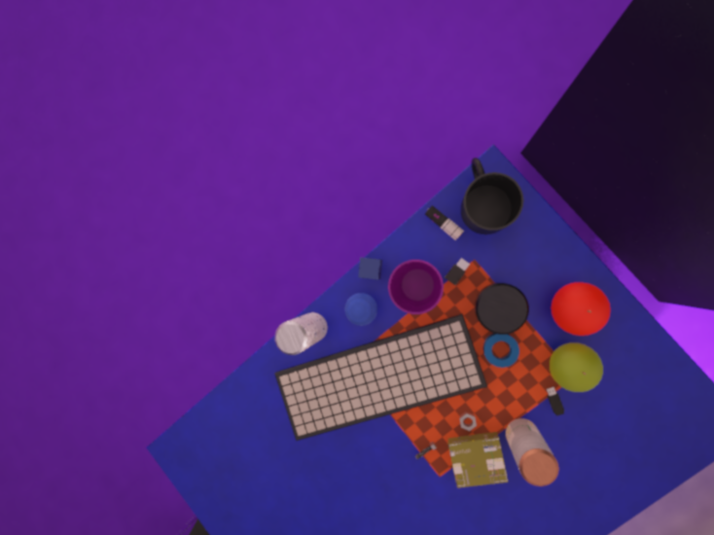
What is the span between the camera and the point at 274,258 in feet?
5.278

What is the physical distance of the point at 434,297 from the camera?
73.1 cm

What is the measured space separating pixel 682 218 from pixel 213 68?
1.549 m

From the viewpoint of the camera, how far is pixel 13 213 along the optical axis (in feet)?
5.932

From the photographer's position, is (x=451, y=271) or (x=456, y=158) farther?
(x=456, y=158)

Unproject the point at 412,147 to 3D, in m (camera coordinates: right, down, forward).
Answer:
(0.192, -0.411, 1.519)

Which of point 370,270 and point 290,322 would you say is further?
point 370,270

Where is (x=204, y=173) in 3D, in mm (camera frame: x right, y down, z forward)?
(-568, -350, 1657)

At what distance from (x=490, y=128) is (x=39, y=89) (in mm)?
1763

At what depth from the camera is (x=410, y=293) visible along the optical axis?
779mm

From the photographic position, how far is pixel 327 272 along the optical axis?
1.574m

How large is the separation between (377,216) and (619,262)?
789mm

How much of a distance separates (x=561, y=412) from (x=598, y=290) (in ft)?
0.706

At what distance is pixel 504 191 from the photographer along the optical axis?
745 millimetres

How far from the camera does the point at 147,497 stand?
1704mm

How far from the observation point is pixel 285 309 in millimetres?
1602

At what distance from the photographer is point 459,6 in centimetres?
148.9

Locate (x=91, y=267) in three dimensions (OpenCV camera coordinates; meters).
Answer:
(-1.041, 0.002, 1.744)

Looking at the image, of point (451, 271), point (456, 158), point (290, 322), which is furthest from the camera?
point (456, 158)

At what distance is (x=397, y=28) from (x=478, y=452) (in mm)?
1381

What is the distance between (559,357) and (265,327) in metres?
1.136

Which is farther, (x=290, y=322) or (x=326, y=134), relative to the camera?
(x=326, y=134)

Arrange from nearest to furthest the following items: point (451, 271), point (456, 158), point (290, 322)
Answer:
point (290, 322)
point (451, 271)
point (456, 158)
